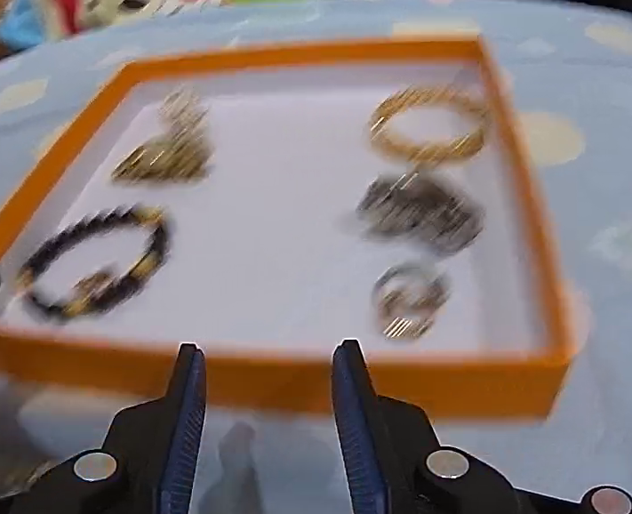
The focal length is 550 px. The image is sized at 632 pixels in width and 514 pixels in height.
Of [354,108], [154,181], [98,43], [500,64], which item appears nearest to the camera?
[154,181]

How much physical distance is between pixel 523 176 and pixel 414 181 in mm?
41

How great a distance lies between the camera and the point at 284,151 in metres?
0.26

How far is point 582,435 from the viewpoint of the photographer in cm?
13.8

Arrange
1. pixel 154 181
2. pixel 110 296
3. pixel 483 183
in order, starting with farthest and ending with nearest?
pixel 154 181, pixel 483 183, pixel 110 296

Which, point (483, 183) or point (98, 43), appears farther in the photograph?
point (98, 43)

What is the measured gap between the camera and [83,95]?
13.28 inches

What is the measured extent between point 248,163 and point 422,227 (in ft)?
0.32

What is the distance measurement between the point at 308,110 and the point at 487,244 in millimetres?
131

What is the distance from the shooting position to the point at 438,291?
18.2cm

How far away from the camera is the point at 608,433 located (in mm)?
137

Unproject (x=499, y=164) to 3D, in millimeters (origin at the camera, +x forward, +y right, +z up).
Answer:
(225, 79, 39)

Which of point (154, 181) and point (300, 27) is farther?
point (300, 27)

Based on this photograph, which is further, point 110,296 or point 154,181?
point 154,181

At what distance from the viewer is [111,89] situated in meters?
0.28

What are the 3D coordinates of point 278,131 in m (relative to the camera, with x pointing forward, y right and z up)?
(0.273, -0.018, 0.063)

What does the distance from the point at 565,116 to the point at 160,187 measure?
8.15 inches

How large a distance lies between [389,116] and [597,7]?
267 millimetres

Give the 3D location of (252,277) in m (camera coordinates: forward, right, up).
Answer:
(0.202, -0.023, -0.007)

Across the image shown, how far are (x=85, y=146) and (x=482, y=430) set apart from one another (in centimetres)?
22.5

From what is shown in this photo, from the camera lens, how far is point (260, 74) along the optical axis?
29.5cm

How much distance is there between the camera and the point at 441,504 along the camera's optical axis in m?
0.07

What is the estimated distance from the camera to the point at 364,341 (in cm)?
17.5
